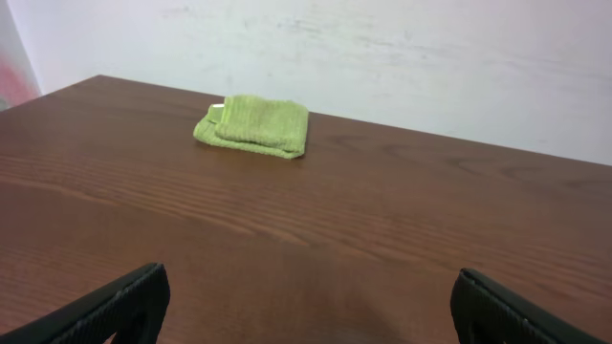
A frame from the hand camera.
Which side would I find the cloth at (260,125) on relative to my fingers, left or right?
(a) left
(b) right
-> (a)
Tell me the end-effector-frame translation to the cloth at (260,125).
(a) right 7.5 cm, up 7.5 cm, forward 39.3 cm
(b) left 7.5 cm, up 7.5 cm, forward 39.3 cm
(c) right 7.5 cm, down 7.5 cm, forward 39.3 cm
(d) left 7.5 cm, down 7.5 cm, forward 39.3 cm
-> (d)
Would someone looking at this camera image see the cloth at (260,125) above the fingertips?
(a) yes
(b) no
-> (a)
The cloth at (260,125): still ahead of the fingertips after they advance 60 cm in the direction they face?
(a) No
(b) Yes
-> (a)
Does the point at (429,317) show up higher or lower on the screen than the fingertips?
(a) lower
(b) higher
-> (a)
